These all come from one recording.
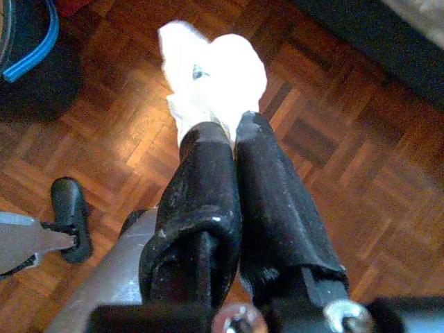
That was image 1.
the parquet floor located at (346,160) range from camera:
28 inches
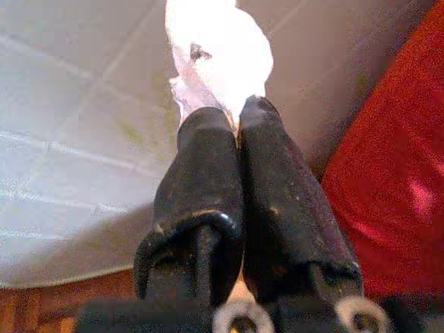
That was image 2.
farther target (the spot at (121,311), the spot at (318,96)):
the spot at (318,96)
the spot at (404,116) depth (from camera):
11 inches
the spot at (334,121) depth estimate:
14 inches
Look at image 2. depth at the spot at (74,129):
11 inches
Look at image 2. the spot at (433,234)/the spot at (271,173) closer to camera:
the spot at (271,173)
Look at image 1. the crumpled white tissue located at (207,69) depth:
4 inches
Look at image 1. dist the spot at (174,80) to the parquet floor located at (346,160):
28 inches
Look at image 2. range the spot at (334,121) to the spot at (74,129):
11 inches
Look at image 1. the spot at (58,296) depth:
26 inches
